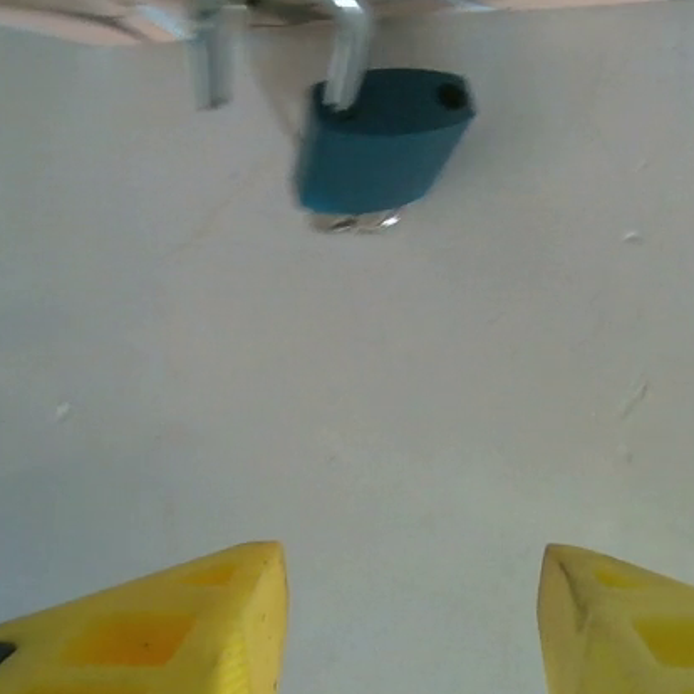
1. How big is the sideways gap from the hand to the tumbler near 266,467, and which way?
I can't find the tumbler in this picture.
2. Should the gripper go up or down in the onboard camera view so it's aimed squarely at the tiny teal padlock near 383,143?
Up, in the camera frame.
